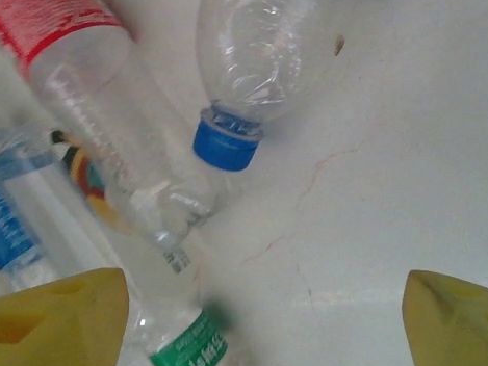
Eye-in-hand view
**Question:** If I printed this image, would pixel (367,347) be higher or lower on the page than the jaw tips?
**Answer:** lower

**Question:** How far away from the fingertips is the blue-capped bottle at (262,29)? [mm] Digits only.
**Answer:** 98

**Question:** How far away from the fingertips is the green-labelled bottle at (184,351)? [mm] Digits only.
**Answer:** 167

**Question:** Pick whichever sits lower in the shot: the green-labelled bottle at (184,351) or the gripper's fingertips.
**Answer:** the green-labelled bottle at (184,351)

